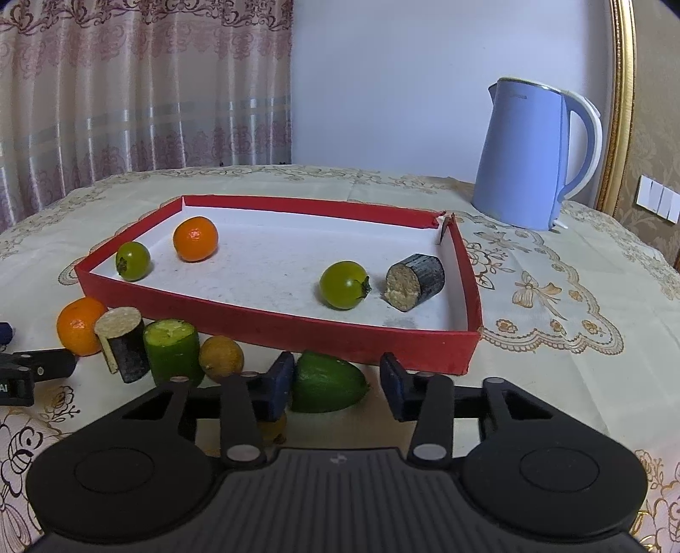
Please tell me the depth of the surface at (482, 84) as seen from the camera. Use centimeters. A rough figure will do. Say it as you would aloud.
Eighty-two centimetres.

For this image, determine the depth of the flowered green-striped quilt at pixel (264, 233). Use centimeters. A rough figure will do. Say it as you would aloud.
Not visible.

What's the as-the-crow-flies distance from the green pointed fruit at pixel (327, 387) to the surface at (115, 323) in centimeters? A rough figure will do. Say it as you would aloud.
Thirteen centimetres.

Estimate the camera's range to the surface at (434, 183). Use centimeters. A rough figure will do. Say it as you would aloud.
Fifty-eight centimetres.

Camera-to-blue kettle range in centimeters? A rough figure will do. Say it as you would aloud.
Thirty-seven centimetres.

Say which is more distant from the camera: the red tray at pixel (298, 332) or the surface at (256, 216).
The surface at (256, 216).

